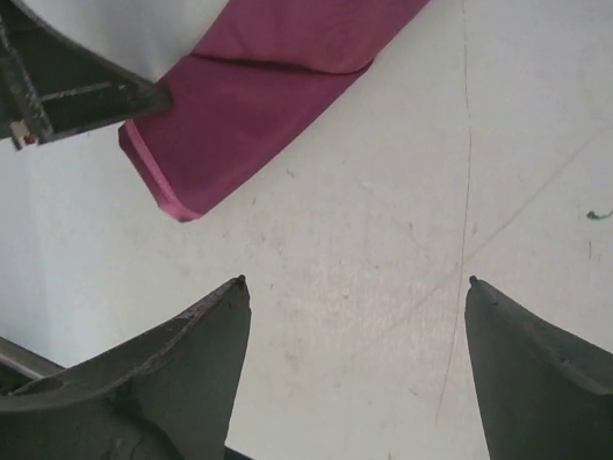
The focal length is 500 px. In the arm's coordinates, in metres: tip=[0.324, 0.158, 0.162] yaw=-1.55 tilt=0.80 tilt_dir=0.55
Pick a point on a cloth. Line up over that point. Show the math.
Cloth: at (322, 5)
Going straight down, the gripper lands at: (482, 206)
Error right in the picture ≈ -0.086 m
Error up in the picture ≈ 0.109 m
Picture right, in the arm's axes = (cos(yaw), sin(yaw)) = (cos(-1.55), sin(-1.55)) = (0.021, -1.000)
Picture up, in the arm's axes = (-sin(yaw), cos(yaw)) = (1.000, 0.021)
Move = error right * picture right + error up * picture up = -0.086 * (0.021, -1.000) + 0.109 * (1.000, 0.021) = (0.107, 0.088) m
New position = tip + move = (0.324, 0.158) + (0.107, 0.088) = (0.431, 0.246) m
Length of the move = sqrt(0.107^2 + 0.088^2) = 0.139 m
Lined up to begin with (within 0.02 m)? 0.139 >= 0.02, so no
